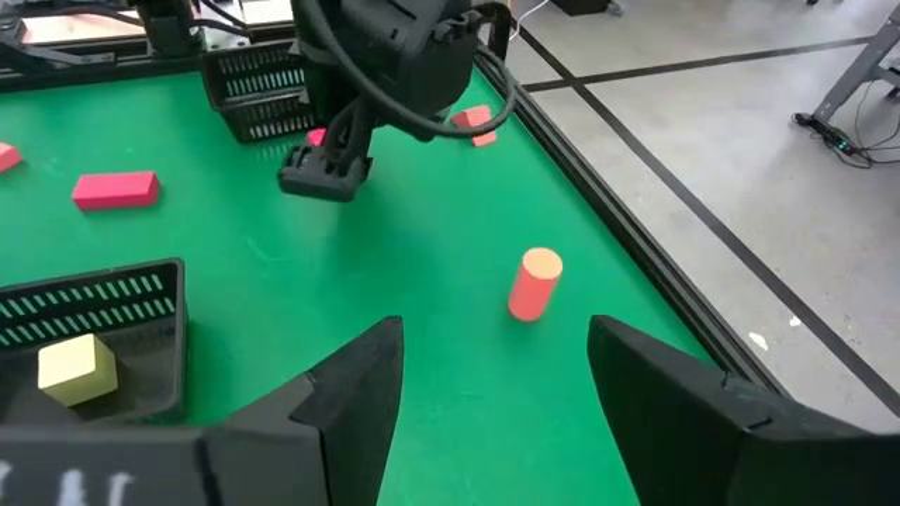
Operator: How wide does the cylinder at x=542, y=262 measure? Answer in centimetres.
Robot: Around 2.7 cm.
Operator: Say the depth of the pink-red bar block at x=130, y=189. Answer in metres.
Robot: Around 0.401 m.
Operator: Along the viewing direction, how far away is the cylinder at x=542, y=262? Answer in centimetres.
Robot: Around 33.0 cm.
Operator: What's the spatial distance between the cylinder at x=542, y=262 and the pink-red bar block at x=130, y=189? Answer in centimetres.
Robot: Around 36.3 cm.
